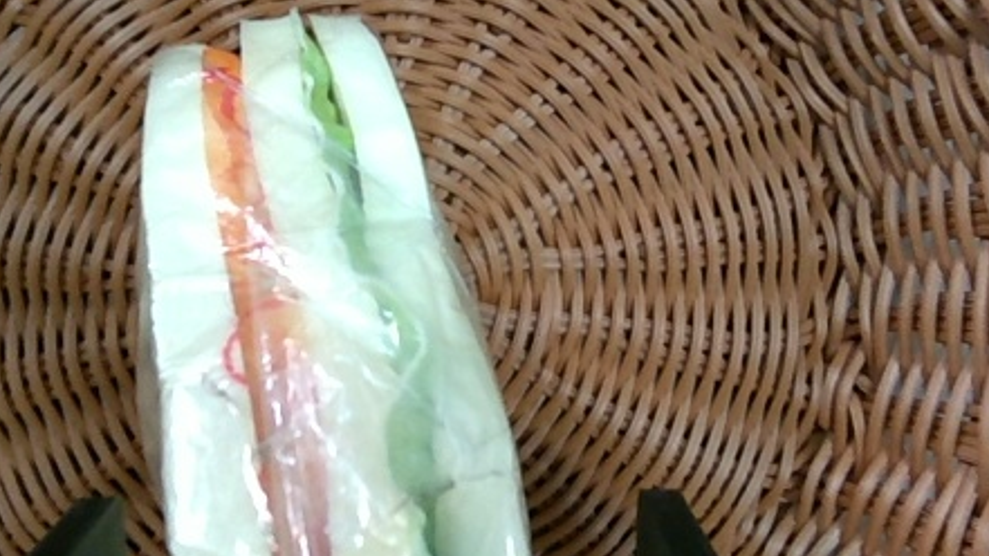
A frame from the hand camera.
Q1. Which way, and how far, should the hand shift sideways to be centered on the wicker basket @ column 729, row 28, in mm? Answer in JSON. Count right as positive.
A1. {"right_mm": 83}

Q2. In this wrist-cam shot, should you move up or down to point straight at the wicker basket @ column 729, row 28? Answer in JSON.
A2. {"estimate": "up"}

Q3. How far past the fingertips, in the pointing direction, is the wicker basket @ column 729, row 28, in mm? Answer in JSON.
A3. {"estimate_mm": 61}

